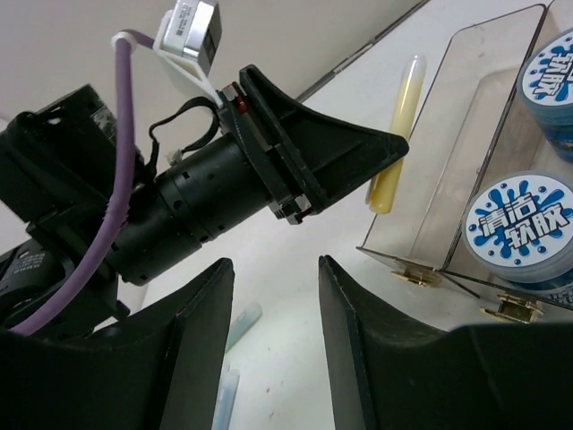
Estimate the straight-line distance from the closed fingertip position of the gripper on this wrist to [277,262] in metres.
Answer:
0.347

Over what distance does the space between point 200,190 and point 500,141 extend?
0.684ft

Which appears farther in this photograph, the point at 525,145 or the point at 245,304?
the point at 245,304

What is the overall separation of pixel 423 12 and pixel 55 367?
59.4 centimetres

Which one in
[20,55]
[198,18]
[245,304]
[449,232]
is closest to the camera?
[198,18]

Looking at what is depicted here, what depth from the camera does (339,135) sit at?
226 millimetres

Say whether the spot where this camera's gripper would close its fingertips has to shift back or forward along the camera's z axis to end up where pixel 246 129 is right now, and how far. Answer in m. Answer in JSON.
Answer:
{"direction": "forward", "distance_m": 0.055}

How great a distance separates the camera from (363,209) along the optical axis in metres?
0.409

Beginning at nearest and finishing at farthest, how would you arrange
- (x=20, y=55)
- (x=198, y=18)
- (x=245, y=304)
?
(x=198, y=18) → (x=245, y=304) → (x=20, y=55)

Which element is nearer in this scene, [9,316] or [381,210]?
[9,316]

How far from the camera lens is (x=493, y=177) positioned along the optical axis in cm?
24.7

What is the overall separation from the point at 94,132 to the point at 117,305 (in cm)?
10.4

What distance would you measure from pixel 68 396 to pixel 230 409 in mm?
442

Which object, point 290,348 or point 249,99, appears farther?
point 290,348

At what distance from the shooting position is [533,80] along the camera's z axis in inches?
8.99

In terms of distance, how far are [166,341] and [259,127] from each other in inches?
6.53

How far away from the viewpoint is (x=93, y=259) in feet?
0.557

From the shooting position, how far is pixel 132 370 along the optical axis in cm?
5.1

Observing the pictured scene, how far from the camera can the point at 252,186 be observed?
218mm

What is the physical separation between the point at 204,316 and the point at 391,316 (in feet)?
0.155

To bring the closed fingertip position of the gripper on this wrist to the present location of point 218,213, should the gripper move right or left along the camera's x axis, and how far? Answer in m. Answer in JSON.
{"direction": "left", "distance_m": 0.037}

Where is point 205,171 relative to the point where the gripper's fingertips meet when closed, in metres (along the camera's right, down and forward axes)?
(-0.044, -0.047, 0.063)

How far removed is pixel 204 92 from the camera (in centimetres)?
22.5

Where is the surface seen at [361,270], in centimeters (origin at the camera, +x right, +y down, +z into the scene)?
(7.6, 5.5, 37.0)

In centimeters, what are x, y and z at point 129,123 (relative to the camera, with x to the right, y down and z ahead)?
(-7.8, -4.6, 17.2)

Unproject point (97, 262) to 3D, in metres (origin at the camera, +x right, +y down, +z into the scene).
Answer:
(-0.093, 0.022, 0.171)

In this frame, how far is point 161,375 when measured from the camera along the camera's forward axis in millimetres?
62
